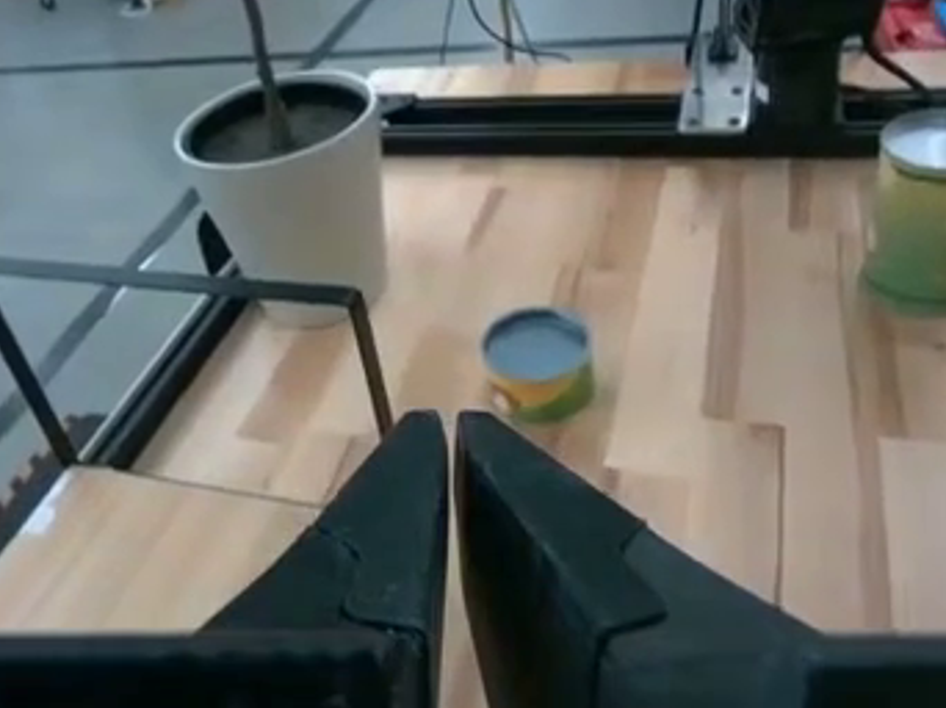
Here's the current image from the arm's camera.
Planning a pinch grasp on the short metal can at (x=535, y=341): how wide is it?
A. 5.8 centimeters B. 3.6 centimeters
A
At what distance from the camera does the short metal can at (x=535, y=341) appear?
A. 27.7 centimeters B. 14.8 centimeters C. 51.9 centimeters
C
